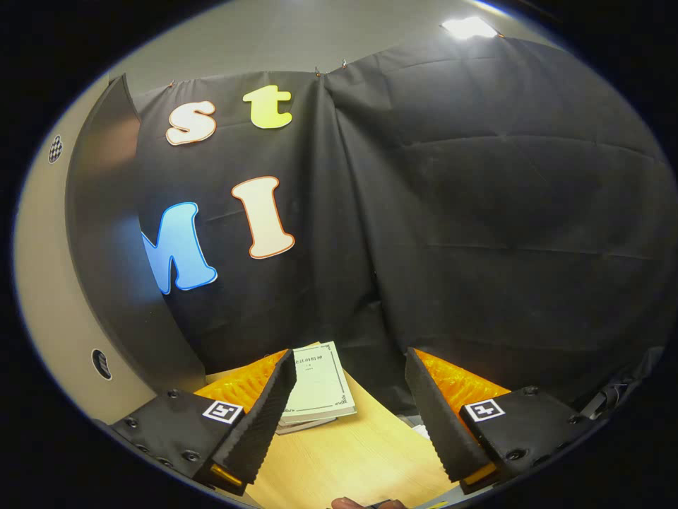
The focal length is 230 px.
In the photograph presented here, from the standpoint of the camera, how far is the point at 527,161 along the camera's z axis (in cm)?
38.2

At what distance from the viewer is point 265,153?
70.5cm

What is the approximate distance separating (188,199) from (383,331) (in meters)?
0.93

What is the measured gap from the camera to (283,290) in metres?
0.77

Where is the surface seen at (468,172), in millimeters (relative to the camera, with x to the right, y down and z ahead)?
(360, -264, 519)

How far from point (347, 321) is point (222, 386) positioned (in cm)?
82.2

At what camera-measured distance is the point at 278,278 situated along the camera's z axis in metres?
0.76

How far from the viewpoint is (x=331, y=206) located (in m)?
0.79

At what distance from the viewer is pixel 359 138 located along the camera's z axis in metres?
0.72

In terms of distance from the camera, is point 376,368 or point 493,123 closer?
point 493,123

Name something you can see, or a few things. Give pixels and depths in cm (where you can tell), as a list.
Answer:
- cloth wall (496, 211): 49.7 cm
- table (349, 459)

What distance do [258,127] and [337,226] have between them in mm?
535

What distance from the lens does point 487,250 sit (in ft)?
1.80

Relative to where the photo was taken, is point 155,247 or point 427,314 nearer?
point 155,247

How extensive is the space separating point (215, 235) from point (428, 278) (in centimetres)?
72.1

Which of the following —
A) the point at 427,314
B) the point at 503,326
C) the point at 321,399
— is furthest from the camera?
the point at 427,314

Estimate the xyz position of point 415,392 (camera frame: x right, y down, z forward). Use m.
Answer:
(0.047, 0.098, 0.110)

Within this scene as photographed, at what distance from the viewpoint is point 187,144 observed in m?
0.55
